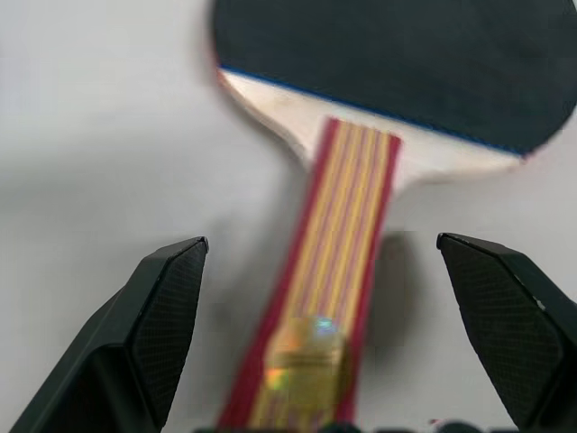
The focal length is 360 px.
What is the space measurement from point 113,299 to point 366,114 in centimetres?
11.1

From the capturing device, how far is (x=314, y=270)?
0.099m

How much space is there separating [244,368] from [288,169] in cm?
7.2

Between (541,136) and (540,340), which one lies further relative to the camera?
(541,136)

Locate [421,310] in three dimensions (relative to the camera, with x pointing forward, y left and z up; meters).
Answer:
(0.108, -0.042, -0.029)

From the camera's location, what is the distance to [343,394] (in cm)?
8.3

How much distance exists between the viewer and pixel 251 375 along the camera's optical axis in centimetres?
8.5

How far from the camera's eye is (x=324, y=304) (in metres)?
0.093

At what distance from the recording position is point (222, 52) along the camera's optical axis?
147 mm

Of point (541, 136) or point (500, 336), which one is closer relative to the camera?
point (500, 336)

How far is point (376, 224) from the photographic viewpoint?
0.110 m

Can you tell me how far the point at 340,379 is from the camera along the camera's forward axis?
3.29 inches

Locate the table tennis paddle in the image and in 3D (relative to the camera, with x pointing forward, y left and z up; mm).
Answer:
(361, 170), at (119, -26, 15)

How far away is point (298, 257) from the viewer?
0.101 m

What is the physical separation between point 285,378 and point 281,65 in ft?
0.388

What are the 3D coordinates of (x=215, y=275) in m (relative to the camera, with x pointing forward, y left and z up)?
(0.114, 0.022, -0.019)

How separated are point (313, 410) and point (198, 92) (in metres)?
0.121
